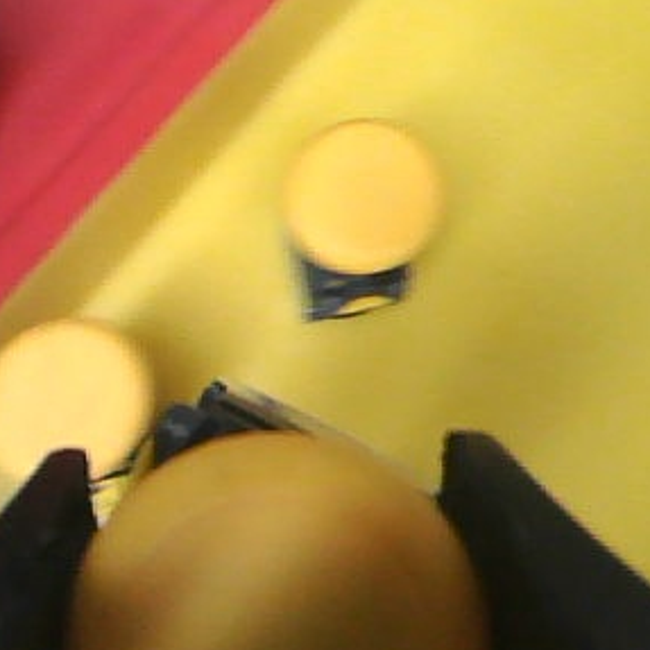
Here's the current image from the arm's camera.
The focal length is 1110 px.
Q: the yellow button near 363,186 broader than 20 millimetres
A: Yes
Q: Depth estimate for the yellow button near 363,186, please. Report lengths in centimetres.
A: 26.8
